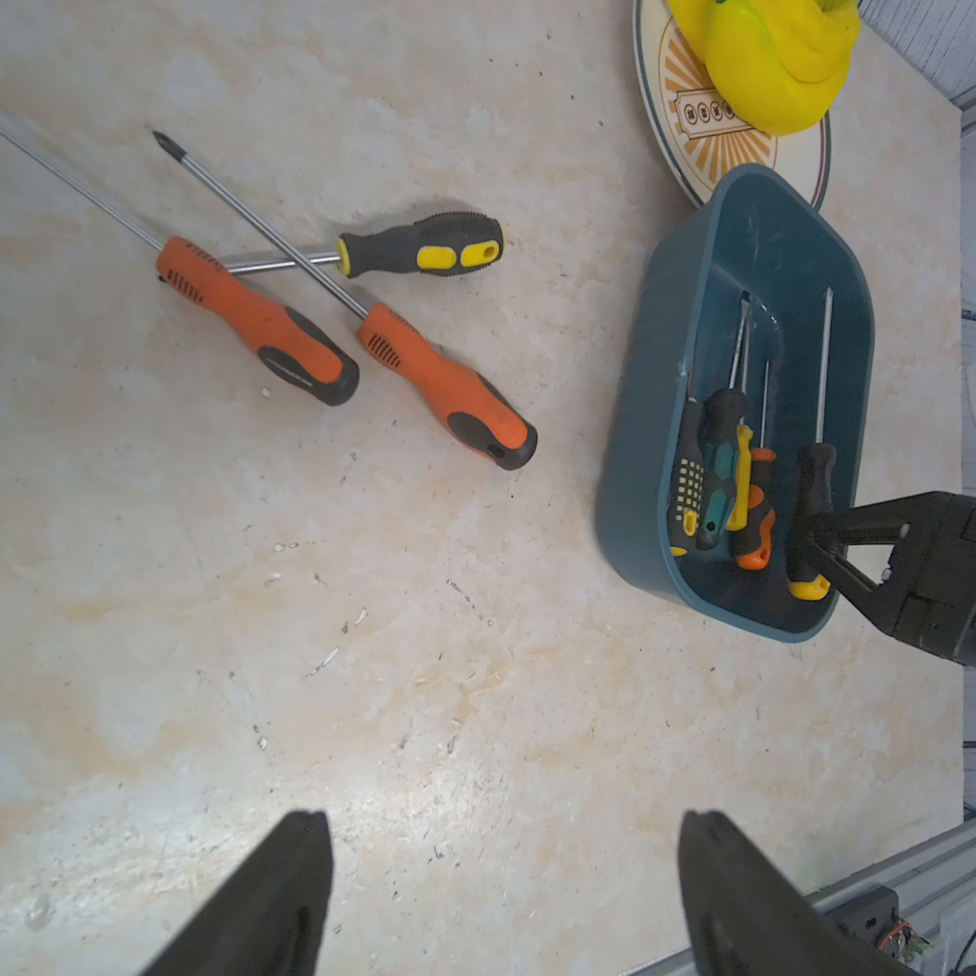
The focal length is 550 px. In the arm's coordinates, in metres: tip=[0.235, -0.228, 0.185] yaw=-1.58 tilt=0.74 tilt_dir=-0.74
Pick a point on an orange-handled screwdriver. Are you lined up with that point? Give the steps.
Orange-handled screwdriver: at (254, 326)
Spot straight below the gripper: (286, 655)
Gap right in the picture ≈ -0.019 m
Gap up in the picture ≈ 0.128 m
Picture right, in the arm's axes = (cos(yaw), sin(yaw)) = (cos(-1.58), sin(-1.58)) = (-0.009, -1.000)
Picture up, in the arm's axes = (-sin(yaw), cos(yaw)) = (1.000, -0.009)
Move = gap right * picture right + gap up * picture up = -0.019 * (-0.009, -1.000) + 0.128 * (1.000, -0.009) = (0.128, 0.018) m
New position = tip + move = (0.235, -0.228) + (0.128, 0.018) = (0.363, -0.210) m
Length of the move = sqrt(0.128^2 + 0.018^2) = 0.129 m
Lined up (within 0.02 m)? 0.129 >= 0.02, so no
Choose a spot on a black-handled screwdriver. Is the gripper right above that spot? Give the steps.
Black-handled screwdriver: at (813, 482)
Spot straight below the gripper: (286, 655)
Gap right in the picture ≈ 0.283 m
Gap up in the picture ≈ 0.081 m
Picture right, in the arm's axes = (cos(yaw), sin(yaw)) = (cos(-1.58), sin(-1.58)) = (-0.009, -1.000)
Picture up, in the arm's axes = (-sin(yaw), cos(yaw)) = (1.000, -0.009)
Move = gap right * picture right + gap up * picture up = 0.283 * (-0.009, -1.000) + 0.081 * (1.000, -0.009) = (0.078, -0.284) m
New position = tip + move = (0.235, -0.228) + (0.078, -0.284) = (0.313, -0.512) m
Length of the move = sqrt(0.078^2 + (-0.284)^2) = 0.295 m
Lined up (within 0.02 m)? 0.295 >= 0.02, so no
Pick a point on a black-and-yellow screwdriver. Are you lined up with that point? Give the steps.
Black-and-yellow screwdriver: at (421, 246)
Spot straight below the gripper: (286, 655)
Gap right in the picture ≈ 0.052 m
Gap up in the picture ≈ 0.176 m
Picture right, in the arm's axes = (cos(yaw), sin(yaw)) = (cos(-1.58), sin(-1.58)) = (-0.009, -1.000)
Picture up, in the arm's axes = (-sin(yaw), cos(yaw)) = (1.000, -0.009)
Move = gap right * picture right + gap up * picture up = 0.052 * (-0.009, -1.000) + 0.176 * (1.000, -0.009) = (0.176, -0.054) m
New position = tip + move = (0.235, -0.228) + (0.176, -0.054) = (0.411, -0.282) m
Length of the move = sqrt(0.176^2 + (-0.054)^2) = 0.184 m
Lined up (within 0.02 m)? 0.184 >= 0.02, so no
